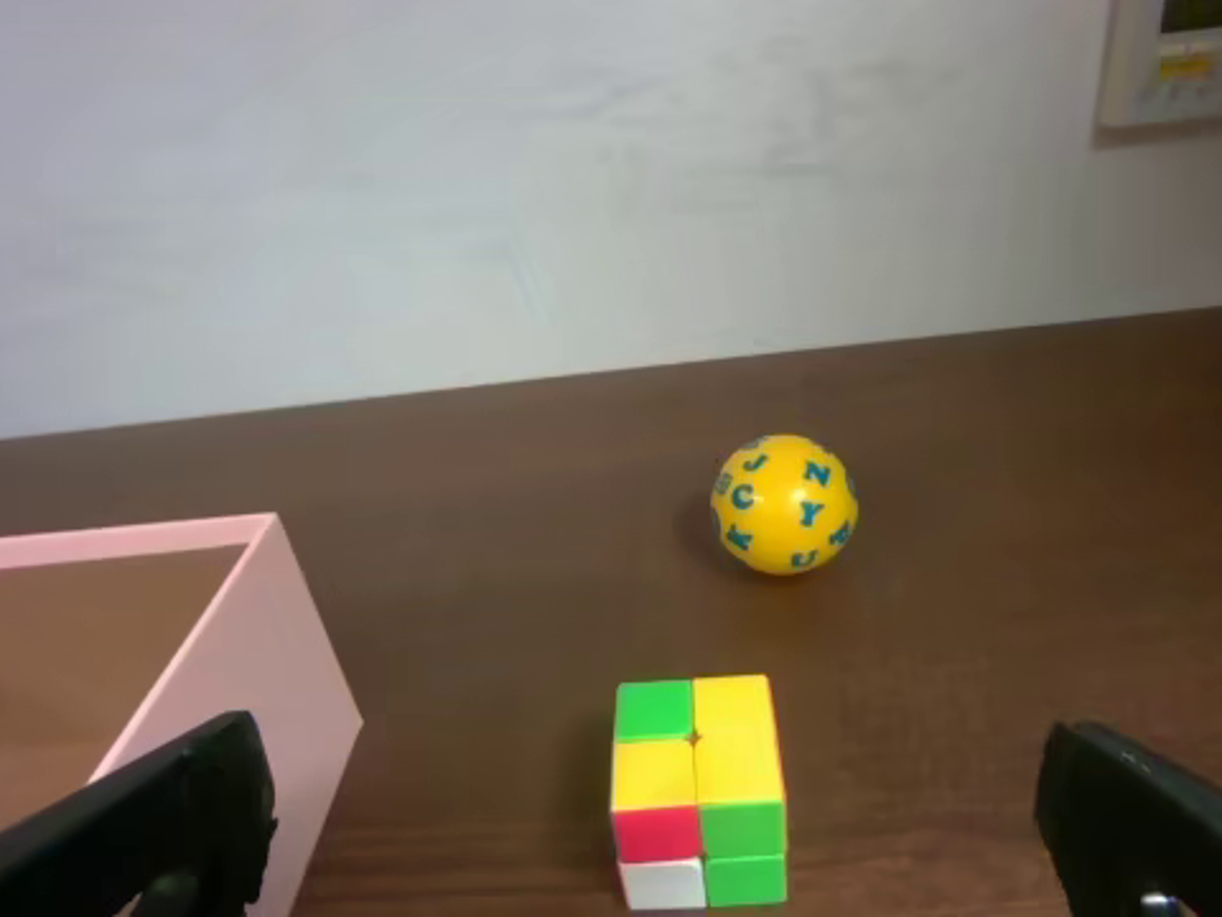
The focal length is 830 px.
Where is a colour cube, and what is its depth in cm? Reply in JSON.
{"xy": [698, 785], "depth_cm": 23.3}
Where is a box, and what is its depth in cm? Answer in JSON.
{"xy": [64, 645], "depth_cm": 30.9}
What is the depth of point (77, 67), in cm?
51.1
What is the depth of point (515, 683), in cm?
34.8
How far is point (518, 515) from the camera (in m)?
0.464
